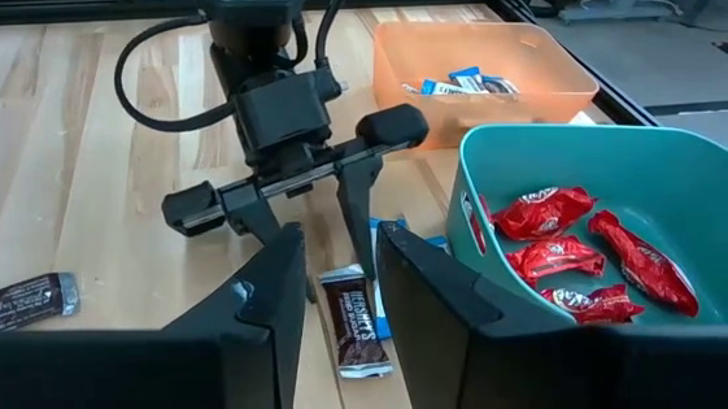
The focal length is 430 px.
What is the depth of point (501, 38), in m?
0.455
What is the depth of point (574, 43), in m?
2.362
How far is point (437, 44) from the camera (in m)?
0.453
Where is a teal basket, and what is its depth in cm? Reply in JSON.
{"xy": [652, 170], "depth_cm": 32.9}
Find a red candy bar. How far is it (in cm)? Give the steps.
Position in the image: (652, 272)
Edge pixels: (632, 281), (656, 250)
Span in pixels = √((656 - 632)² + (281 - 250)²) = 39 px
Actual span ≈ 2.8 cm
Depth = focal length · actual span / span in pixels = 430 · 2.8 / 39 = 30.9 cm
